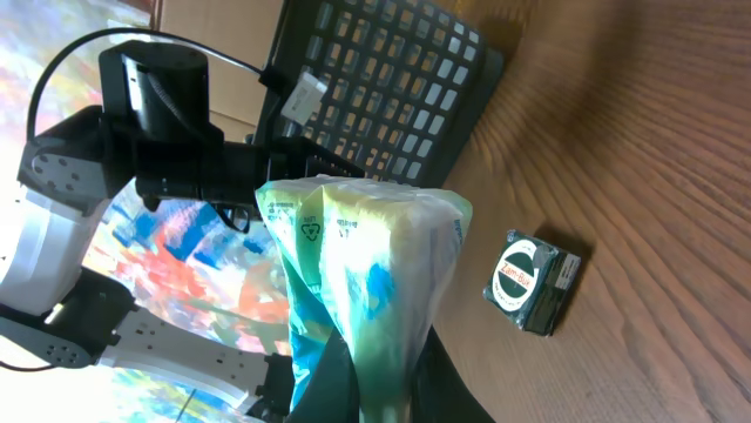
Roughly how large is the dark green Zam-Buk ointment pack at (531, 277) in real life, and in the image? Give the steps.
Physical size: about 6.1 cm
Edges: (513, 321), (546, 243)
Size in the image = sqrt((546 - 513)^2 + (321 - 243)^2) = 85 px
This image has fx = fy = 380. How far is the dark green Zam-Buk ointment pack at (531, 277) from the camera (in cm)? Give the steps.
Depth = focal length * physical size / size in the image = 380 * 6.1 / 85 = 27.3 cm
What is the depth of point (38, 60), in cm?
85.3
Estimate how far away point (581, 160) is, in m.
0.30
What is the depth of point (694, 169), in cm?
20.9
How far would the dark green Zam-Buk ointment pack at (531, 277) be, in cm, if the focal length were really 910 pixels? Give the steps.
Depth = focal length * physical size / size in the image = 910 * 6.1 / 85 = 65.3 cm
